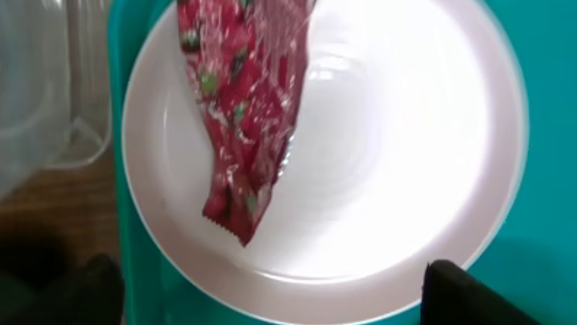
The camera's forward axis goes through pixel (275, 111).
Query: Relative to the point where the closed fingertips meet, find the position of the crinkled red wrapper along the camera axes x right, y up, z backward. Give the answer in inches.
Result: (-0.4, 2.9, -3.8)
